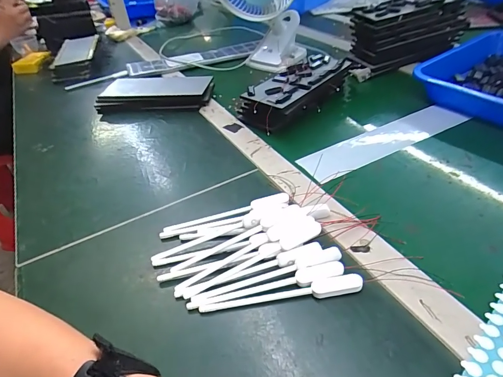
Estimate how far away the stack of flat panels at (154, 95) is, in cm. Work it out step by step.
Opposite edges: (96, 96), (212, 90)
Physical size ≈ 22.1 cm
Size in pixels = √((212 - 96)² + (96 - 90)²) = 116 px
Focal length ≈ 350 px
Depth = focal length · physical size / size in pixels = 350 · 22.1 / 116 = 66.7 cm
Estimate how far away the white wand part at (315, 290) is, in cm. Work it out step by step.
Opposite edges: (199, 310), (363, 281)
Physical size ≈ 14.8 cm
Size in pixels = √((363 - 199)² + (310 - 281)²) = 167 px
Depth = focal length · physical size / size in pixels = 350 · 14.8 / 167 = 31.0 cm
